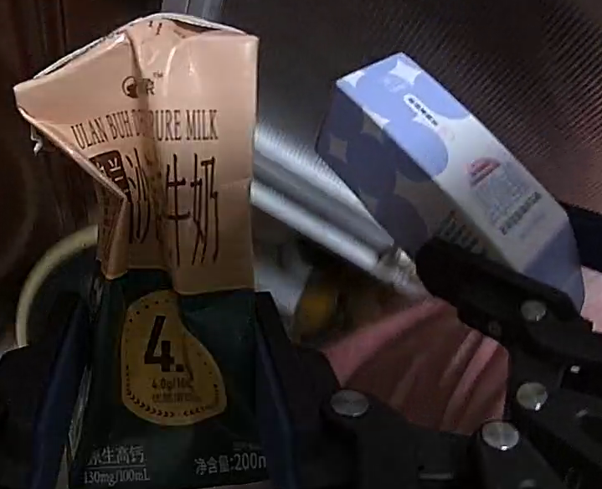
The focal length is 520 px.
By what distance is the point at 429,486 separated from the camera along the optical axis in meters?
0.077

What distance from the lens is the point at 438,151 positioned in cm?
15.6

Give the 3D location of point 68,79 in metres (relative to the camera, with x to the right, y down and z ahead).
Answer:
(-0.046, -0.033, 0.092)

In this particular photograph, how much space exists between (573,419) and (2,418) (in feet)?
0.329

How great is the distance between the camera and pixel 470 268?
14.2 cm

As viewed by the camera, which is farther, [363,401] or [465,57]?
[465,57]

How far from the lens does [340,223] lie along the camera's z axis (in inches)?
19.26

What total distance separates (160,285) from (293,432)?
4.5 centimetres

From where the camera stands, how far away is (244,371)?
112 millimetres

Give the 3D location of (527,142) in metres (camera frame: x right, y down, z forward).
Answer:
(0.163, -0.063, 0.336)

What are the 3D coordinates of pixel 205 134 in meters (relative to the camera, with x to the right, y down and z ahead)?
(-0.018, -0.021, 0.098)

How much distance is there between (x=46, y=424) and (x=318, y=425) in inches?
1.79

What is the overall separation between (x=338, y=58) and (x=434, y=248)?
0.231 meters

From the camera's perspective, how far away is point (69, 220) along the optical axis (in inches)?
24.99

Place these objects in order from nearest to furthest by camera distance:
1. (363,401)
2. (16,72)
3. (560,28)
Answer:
(363,401) → (560,28) → (16,72)

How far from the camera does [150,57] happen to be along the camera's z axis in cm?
9.2

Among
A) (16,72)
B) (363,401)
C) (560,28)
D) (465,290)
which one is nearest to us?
(363,401)

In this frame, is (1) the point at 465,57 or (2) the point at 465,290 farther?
(1) the point at 465,57

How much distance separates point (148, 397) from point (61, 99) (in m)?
0.066

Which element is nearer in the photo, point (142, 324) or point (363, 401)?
point (363, 401)

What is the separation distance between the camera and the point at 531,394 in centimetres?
9.1

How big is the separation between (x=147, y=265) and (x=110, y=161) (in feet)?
0.079

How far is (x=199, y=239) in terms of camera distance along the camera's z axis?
0.105 m
